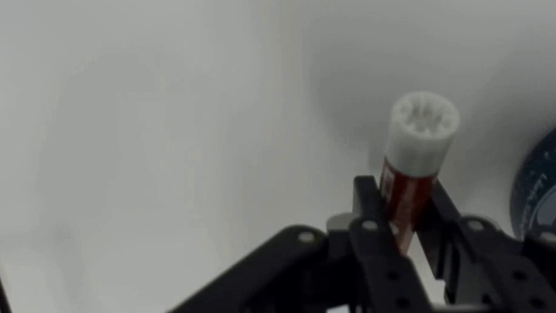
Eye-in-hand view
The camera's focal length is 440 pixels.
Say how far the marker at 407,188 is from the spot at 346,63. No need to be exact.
~7 cm.
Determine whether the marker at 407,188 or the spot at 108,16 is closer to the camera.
The marker at 407,188.
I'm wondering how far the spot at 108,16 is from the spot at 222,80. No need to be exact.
~5 cm.
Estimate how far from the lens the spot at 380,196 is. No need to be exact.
~15 cm.
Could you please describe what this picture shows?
A black gripper holds a marker-like object with a white end and a red section above a pale surface, with part of a dark, rounded object at the right edge.
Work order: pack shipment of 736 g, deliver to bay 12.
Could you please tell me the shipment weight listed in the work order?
It is 736 g.
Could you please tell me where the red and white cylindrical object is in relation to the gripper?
It is held between the black fingers of the gripper.
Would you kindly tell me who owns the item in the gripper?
Sorry, the photo can't show that.
